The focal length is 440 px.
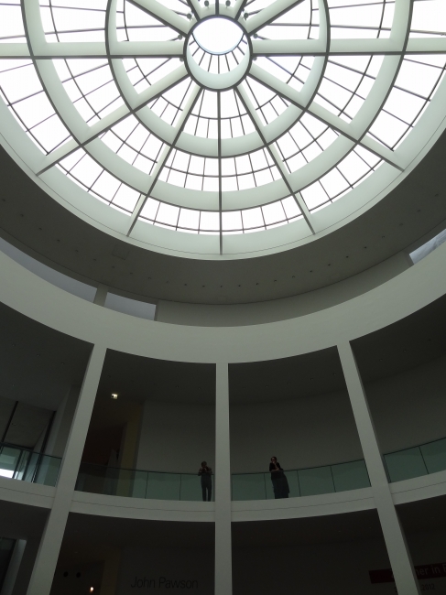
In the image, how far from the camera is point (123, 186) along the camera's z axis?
22.3 m

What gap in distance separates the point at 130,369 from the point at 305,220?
11.2m

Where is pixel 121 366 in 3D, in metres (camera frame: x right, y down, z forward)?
(-4.50, 3.06, 19.61)

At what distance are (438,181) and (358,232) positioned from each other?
4.03 metres

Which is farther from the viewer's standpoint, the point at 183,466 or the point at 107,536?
the point at 183,466

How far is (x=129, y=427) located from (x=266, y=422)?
23.4ft

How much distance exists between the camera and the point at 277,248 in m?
22.6

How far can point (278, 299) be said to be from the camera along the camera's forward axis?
2533cm

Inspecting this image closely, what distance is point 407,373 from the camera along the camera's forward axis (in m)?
20.7

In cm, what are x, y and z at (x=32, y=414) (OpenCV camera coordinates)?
(-1090, 668, 2534)

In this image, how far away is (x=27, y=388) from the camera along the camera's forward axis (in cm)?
2181

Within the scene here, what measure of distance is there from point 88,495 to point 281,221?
16.0 meters

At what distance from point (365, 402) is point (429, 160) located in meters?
10.1

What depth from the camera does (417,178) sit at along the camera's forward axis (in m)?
18.8

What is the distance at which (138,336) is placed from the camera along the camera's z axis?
63.0 feet

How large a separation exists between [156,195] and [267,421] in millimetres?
12734

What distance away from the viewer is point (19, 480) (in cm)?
1401

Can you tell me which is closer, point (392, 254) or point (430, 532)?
point (430, 532)

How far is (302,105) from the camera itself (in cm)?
1764

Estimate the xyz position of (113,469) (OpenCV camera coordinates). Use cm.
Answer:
(-392, 612, 1578)

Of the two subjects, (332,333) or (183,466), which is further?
(183,466)
